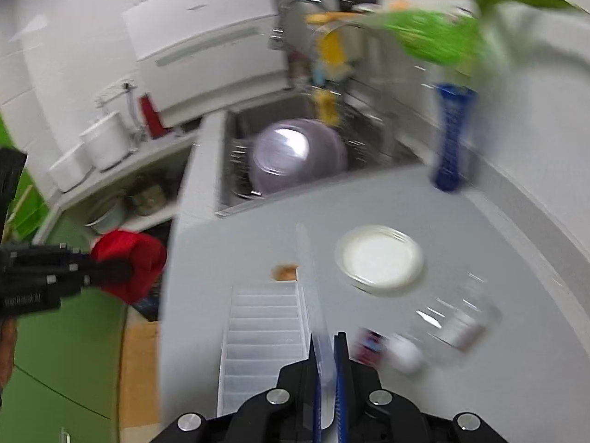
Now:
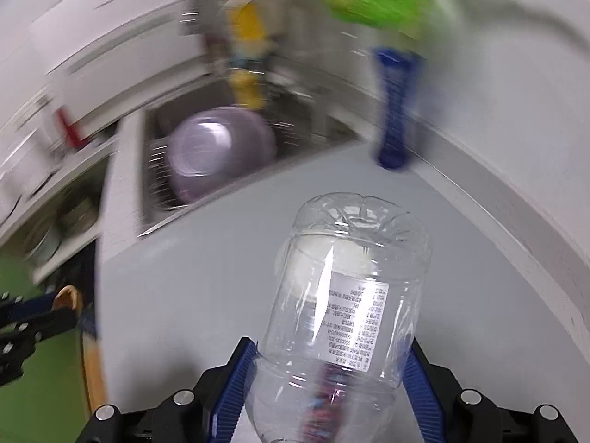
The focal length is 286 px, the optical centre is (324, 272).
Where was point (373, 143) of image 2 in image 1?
[431, 167]
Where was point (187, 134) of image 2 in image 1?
[268, 138]
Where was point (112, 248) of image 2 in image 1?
[190, 221]
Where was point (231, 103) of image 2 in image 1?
[311, 117]
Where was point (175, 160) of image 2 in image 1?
[255, 158]
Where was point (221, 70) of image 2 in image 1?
[302, 86]
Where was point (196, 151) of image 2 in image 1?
[276, 153]
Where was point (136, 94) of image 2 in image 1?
[220, 96]
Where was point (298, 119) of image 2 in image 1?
[369, 139]
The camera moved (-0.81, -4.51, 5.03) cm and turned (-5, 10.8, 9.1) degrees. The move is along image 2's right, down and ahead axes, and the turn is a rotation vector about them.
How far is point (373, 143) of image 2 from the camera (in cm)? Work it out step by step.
In image 1: (431, 167)
Lens distortion: too large to triangulate
Depth by eye ~ 43.8 cm
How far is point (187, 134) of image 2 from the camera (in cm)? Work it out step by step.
In image 1: (268, 138)
Lens distortion: too large to triangulate
Depth by eye ~ 40.4 cm
